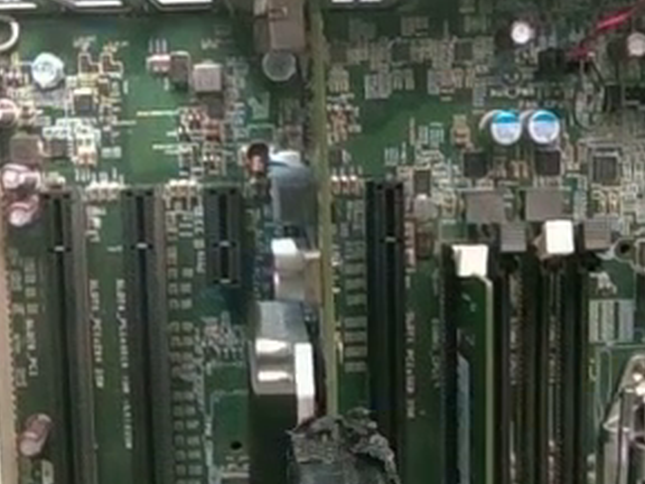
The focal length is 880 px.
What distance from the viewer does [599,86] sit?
22.5 centimetres

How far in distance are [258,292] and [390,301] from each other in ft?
0.111

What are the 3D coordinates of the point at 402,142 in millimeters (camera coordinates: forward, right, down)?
(225, 20, -26)

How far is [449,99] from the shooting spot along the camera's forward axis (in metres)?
0.224

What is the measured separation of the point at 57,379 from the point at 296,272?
92mm

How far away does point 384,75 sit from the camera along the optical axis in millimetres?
222

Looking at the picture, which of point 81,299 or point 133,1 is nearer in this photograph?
point 133,1

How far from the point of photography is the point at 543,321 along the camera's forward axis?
0.755 feet

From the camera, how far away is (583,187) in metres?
0.229

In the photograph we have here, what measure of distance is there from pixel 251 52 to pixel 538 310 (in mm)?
99

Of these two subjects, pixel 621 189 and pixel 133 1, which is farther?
pixel 621 189

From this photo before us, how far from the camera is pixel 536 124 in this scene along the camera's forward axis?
218 millimetres

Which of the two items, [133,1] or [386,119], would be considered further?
[386,119]

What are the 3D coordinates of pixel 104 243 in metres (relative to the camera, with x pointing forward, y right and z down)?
(0.225, -0.056, 0.000)

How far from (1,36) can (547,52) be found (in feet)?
0.452

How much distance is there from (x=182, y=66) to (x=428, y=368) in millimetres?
100

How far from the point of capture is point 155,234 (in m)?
0.222

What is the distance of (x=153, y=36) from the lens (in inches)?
8.59

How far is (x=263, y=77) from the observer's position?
0.726 ft

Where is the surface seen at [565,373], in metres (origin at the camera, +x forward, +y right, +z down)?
(0.233, 0.063, 0.034)

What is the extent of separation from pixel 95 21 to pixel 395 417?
12.7 cm
